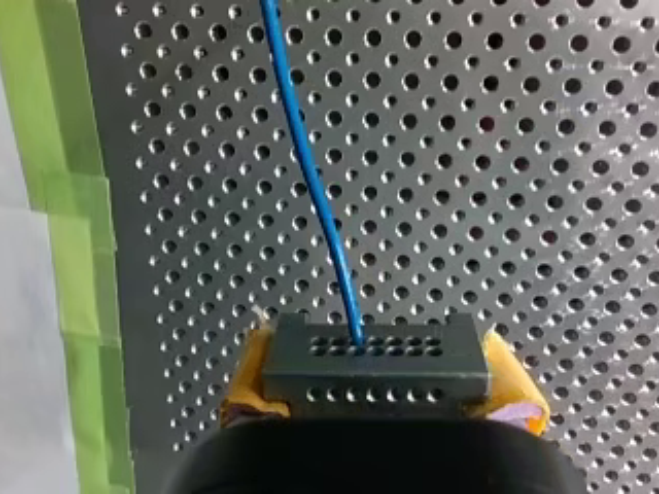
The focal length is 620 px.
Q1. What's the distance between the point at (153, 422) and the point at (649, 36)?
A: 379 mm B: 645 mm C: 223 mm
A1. A

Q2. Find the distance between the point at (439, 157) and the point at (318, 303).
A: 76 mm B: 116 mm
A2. B

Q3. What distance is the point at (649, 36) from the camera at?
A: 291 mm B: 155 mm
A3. A

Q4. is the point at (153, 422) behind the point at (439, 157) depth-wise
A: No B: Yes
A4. B

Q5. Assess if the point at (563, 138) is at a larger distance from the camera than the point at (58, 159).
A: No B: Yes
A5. A

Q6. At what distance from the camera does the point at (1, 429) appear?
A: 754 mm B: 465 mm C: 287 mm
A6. B

